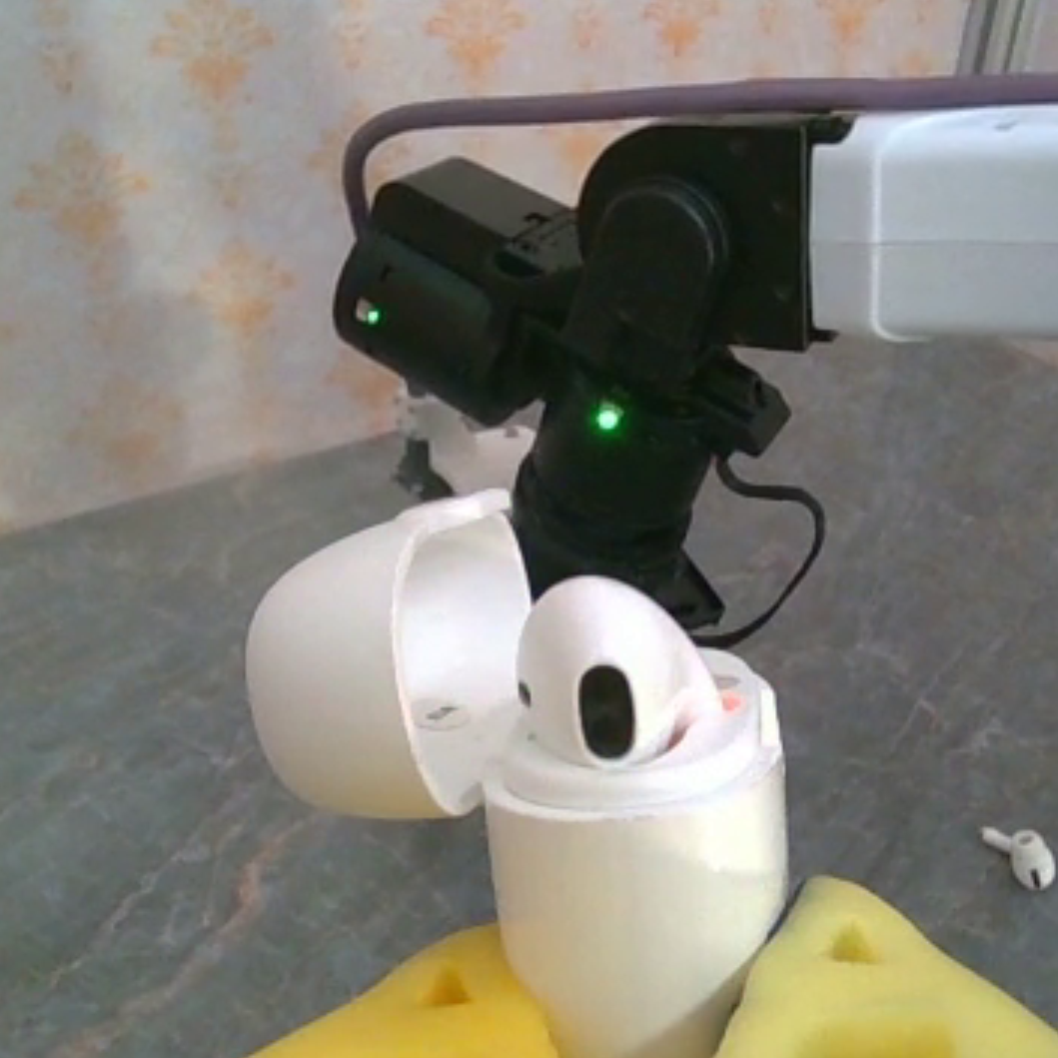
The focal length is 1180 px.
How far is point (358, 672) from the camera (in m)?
0.07
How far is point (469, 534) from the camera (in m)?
0.10
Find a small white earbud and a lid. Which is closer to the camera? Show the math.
Small white earbud: at (1035, 867), depth ~ 44.4 cm
Lid: at (382, 642), depth ~ 7.4 cm
Comparison: 7.4 < 44.4
Answer: lid
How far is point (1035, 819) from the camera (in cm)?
47.7
